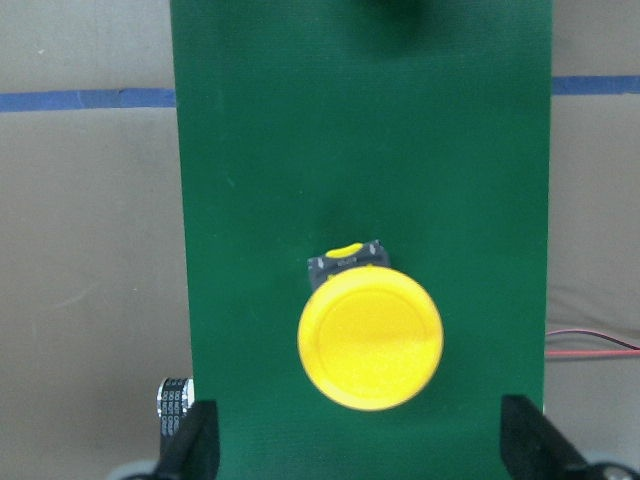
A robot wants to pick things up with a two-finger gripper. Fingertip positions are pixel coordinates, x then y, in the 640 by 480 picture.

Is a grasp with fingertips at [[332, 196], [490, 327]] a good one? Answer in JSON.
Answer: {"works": false, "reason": "slips"}

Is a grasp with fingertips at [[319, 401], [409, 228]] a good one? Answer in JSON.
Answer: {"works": true}

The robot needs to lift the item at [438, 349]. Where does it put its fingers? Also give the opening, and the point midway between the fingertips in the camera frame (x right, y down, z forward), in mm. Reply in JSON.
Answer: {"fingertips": [[276, 340], [451, 288]], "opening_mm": 70, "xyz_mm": [16, 29, 178]}

